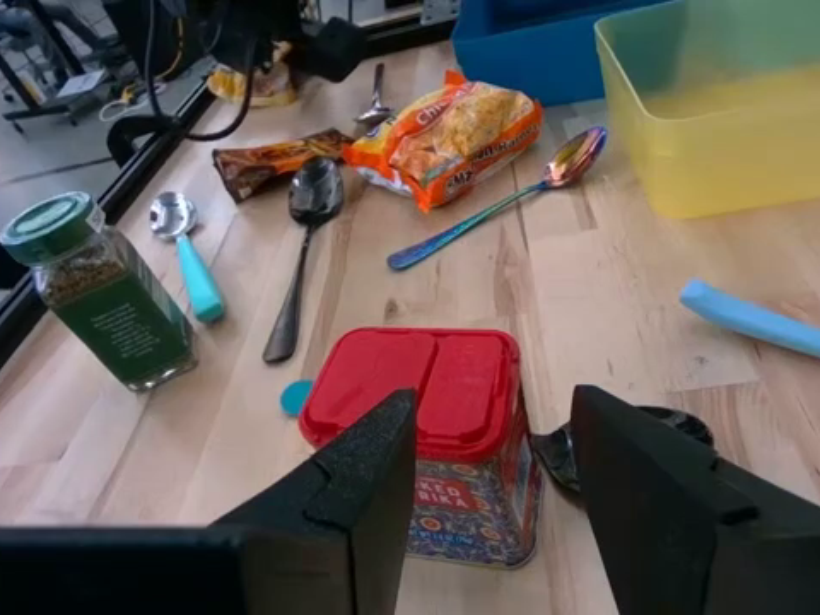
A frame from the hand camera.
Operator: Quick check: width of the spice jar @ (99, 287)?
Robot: around 48 millimeters
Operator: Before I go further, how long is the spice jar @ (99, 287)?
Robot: around 111 millimeters
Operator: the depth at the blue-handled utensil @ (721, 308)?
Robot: around 249 millimeters
